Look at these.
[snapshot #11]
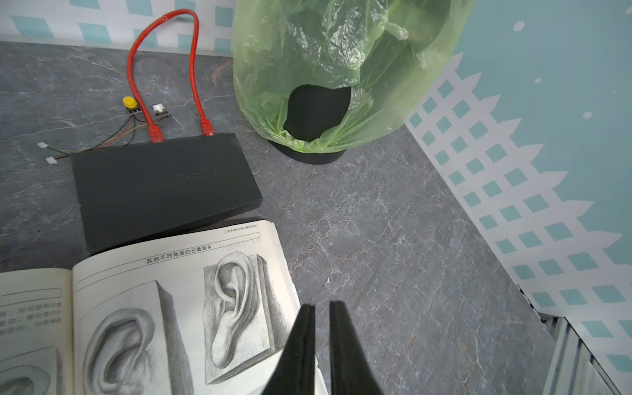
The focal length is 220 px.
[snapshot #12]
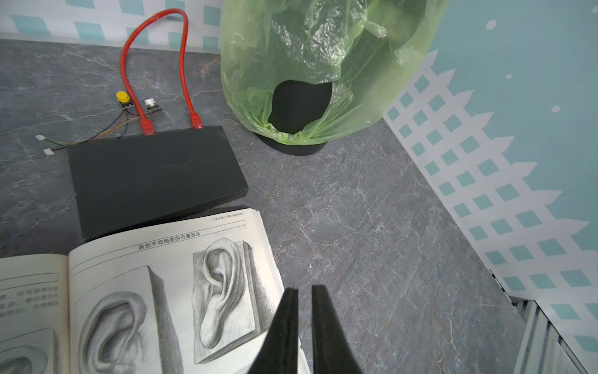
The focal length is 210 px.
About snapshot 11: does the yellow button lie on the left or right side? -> left
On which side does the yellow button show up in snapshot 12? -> left
